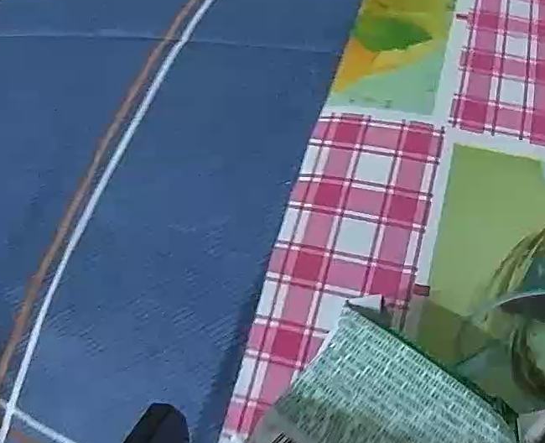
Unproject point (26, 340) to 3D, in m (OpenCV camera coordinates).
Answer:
(-0.100, 0.044, 0.186)

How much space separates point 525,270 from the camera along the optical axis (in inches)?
6.00

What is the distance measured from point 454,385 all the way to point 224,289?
0.085m

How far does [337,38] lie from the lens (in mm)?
214

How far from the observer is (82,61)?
9.93 inches

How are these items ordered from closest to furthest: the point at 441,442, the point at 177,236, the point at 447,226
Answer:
1. the point at 441,442
2. the point at 447,226
3. the point at 177,236

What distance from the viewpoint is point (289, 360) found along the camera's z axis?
159 millimetres

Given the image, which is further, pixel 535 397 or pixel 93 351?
pixel 93 351

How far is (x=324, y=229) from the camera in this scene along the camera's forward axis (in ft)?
0.576

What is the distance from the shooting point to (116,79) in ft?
0.780

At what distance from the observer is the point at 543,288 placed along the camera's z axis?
0.149 m

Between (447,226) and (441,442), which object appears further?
(447,226)

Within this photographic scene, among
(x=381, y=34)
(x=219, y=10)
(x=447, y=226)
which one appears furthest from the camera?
(x=219, y=10)

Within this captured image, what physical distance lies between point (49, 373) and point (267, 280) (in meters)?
0.092

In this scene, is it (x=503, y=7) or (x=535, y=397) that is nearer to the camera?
(x=535, y=397)

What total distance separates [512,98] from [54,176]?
196mm

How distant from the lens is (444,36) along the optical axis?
20.1cm

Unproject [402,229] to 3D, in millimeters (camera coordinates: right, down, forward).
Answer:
(43, 2, 169)

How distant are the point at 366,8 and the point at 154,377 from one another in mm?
177

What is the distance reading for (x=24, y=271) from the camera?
0.200 meters

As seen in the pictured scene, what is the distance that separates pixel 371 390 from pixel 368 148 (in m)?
0.093

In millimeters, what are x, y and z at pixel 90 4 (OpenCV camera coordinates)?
(-114, -129, 278)

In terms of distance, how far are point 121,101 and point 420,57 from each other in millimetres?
134
